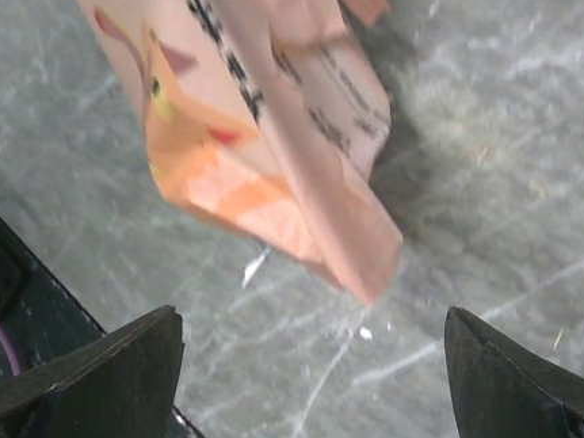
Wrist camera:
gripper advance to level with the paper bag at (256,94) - 9.1 cm
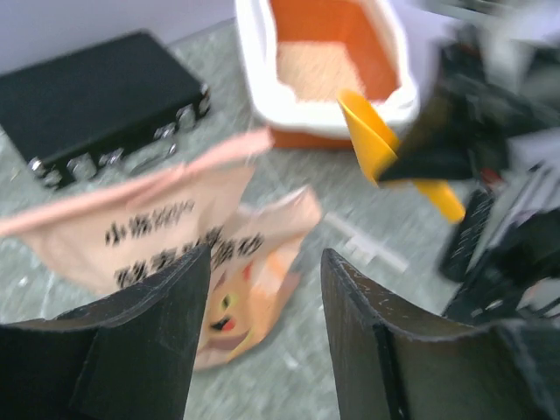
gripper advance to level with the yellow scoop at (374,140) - 15.0 cm
